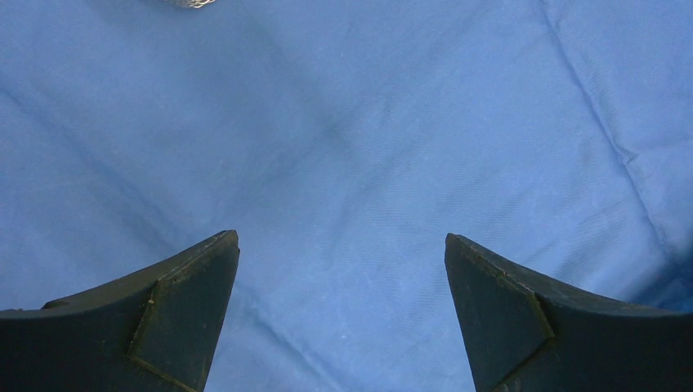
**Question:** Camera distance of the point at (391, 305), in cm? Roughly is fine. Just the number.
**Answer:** 29

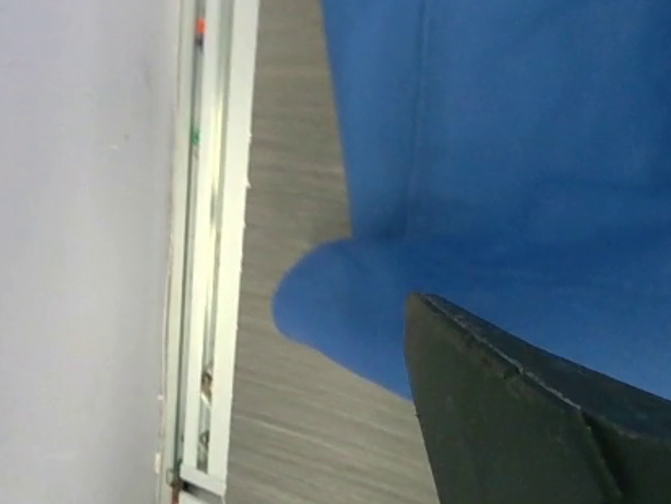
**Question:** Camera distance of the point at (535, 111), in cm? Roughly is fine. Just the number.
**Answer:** 28

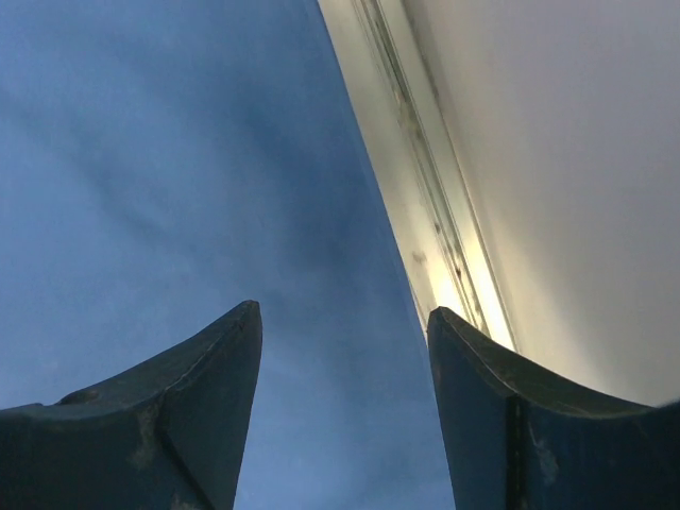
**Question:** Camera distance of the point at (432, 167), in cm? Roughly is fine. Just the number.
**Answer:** 20

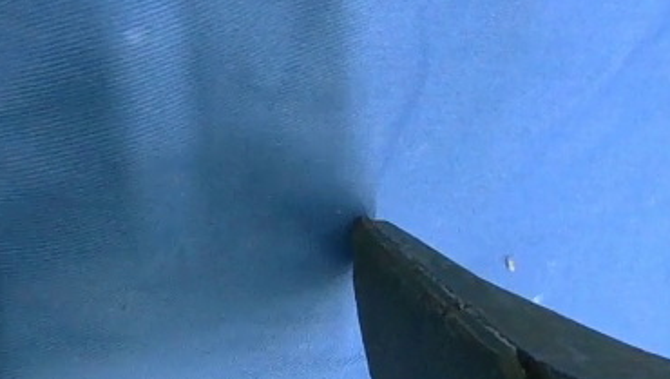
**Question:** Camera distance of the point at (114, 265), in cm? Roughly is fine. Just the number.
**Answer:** 13

